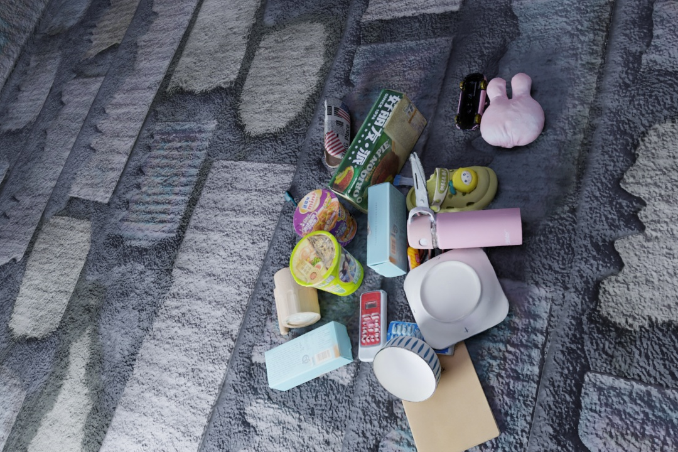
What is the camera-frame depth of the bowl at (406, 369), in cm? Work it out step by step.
Opposite edges: (373, 368), (441, 368)
Real size across the view ≈ 11.6 cm
Size in the image = 441 − 373 = 68 px
Focal length ≈ 580 px
Depth = focal length × real size ÷ size in the image = 580 × 11.6 ÷ 68 = 98.9 cm
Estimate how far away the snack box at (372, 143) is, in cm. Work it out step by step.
Opposite edges: (409, 98), (348, 201)
Real size across the view ≈ 24.6 cm
Size in the image = √((409 − 348)² + (201 − 98)²) = 120 px
Depth = focal length × real size ÷ size in the image = 580 × 24.6 ÷ 120 = 118.9 cm
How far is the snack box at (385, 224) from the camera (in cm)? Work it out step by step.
Opposite edges: (385, 182), (387, 277)
Real size across the view ≈ 18.6 cm
Size in the image = √((387 − 385)² + (277 − 182)²) = 95 px
Depth = focal length × real size ÷ size in the image = 580 × 18.6 ÷ 95 = 113.6 cm
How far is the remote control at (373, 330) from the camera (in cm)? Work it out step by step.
Opposite edges: (374, 290), (372, 361)
Real size across the view ≈ 13.6 cm
Size in the image = √((374 − 372)² + (361 − 290)²) = 71 px
Depth = focal length × real size ÷ size in the image = 580 × 13.6 ÷ 71 = 111.1 cm
